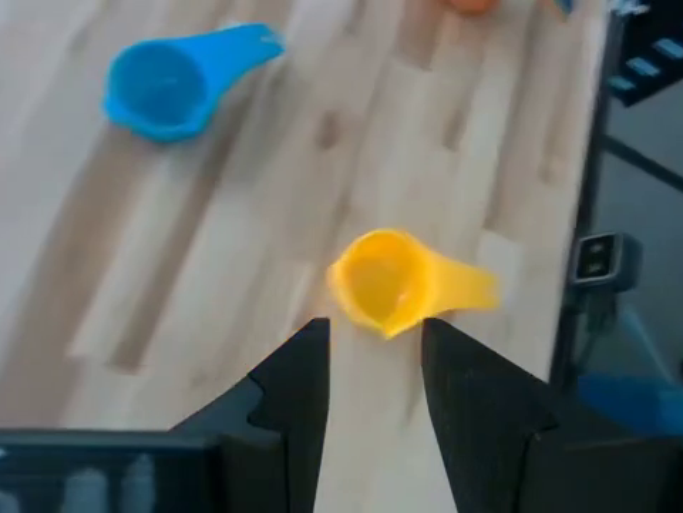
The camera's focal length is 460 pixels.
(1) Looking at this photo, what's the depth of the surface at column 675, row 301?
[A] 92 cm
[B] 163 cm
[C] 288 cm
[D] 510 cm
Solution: [B]
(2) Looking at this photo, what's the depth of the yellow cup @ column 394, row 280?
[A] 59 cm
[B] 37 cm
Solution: [B]
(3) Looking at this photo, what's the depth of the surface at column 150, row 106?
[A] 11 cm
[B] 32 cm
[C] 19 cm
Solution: [B]
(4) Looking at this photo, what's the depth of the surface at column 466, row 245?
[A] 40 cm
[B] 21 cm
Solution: [A]
